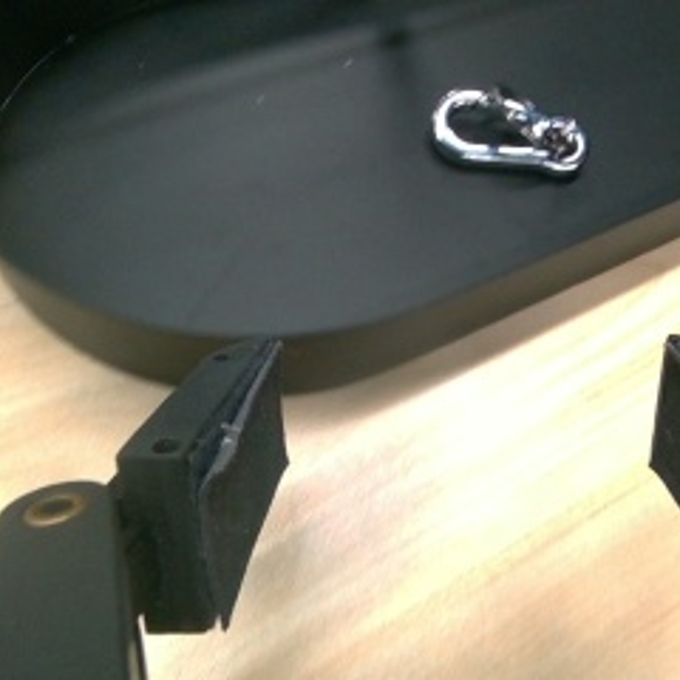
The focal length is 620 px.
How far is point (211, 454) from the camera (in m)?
0.071
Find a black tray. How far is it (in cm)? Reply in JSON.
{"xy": [182, 162], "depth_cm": 17.1}
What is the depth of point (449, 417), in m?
0.147
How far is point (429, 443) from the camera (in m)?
0.143
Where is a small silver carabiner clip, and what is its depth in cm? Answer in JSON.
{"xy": [551, 154], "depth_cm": 18.9}
